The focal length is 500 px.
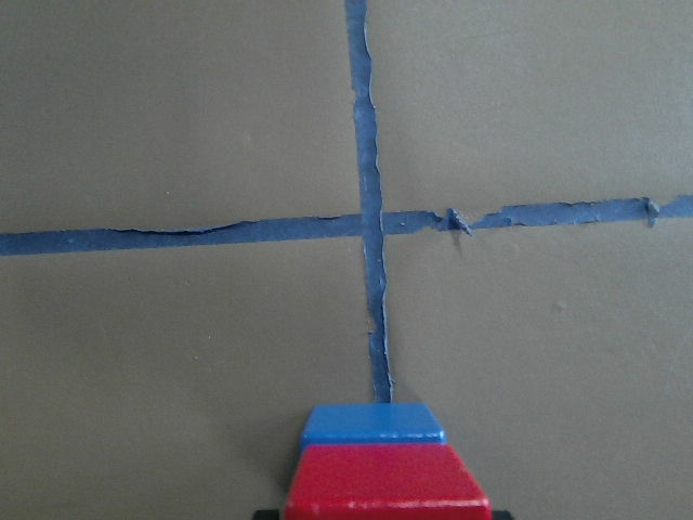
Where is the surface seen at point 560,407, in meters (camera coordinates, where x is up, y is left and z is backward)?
(-0.063, -0.093, -0.220)

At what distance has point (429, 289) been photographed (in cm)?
22.3

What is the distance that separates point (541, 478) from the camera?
217mm

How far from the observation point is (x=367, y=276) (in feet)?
0.734

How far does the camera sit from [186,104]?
23.0cm

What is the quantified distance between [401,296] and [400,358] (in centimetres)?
2.7

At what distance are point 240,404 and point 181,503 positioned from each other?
0.049 meters

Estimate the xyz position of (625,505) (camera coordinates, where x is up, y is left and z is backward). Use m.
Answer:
(-0.105, -0.120, -0.216)

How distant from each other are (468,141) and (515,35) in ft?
0.183

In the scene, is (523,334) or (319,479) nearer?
(319,479)

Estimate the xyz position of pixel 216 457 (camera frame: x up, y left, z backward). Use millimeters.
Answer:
(-84, 57, -218)

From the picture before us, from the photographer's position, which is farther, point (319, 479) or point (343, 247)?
point (343, 247)

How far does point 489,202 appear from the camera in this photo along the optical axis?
0.227m

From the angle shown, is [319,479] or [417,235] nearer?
[319,479]

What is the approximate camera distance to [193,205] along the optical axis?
0.742 feet

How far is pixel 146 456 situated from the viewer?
8.57 inches

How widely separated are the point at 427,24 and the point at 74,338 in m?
0.214

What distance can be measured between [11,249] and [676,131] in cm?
30.6

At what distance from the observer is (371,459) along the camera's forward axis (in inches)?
6.03

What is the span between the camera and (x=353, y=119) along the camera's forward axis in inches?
9.04

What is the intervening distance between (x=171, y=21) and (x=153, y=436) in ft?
0.617
